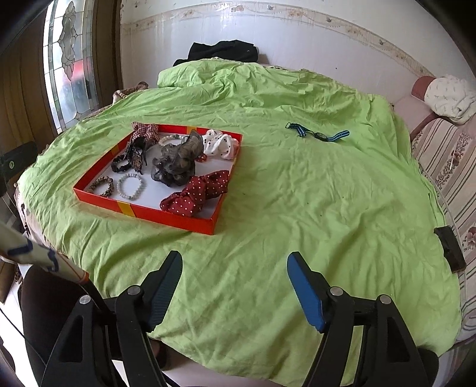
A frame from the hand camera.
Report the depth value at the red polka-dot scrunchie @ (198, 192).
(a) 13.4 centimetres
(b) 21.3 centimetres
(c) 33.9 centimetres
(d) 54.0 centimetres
b
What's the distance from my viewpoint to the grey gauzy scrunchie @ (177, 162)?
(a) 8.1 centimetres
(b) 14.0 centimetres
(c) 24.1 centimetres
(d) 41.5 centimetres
c
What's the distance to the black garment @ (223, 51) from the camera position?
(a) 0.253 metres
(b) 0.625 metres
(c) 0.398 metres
b
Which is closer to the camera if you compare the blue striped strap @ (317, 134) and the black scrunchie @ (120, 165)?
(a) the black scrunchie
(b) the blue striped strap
a
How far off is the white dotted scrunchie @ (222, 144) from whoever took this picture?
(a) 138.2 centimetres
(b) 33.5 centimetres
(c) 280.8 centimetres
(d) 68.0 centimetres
b
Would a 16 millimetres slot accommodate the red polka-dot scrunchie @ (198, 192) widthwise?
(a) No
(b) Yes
a
